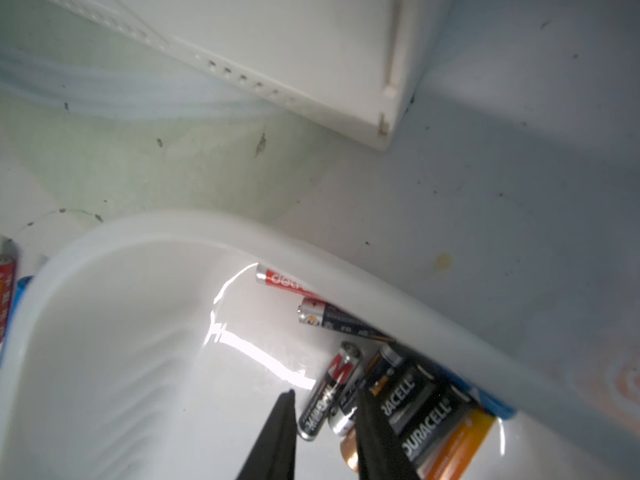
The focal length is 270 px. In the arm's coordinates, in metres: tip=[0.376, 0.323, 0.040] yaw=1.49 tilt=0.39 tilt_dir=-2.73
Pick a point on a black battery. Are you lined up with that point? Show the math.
Black battery: at (341, 370)
Where the gripper would land: (326, 371)
Error right in the picture ≈ 0.006 m
Error up in the picture ≈ 0.001 m
Picture right, in the arm's axes = (cos(yaw), sin(yaw)) = (cos(1.49), sin(1.49)) = (0.081, 0.997)
Picture up, in the arm's axes = (-sin(yaw), cos(yaw)) = (-0.997, 0.081)
Move = error right × picture right + error up × picture up = 0.006 × (0.081, 0.997) + 0.001 × (-0.997, 0.081) = (-0.001, 0.006) m
Goal = tip + move = (0.376, 0.323) + (-0.001, 0.006) = (0.375, 0.329) m
Distance to move = √((-0.001)² + 0.006²) = 0.006 m
Lined up (within 0.02 m)? 0.006 < 0.02, so yes
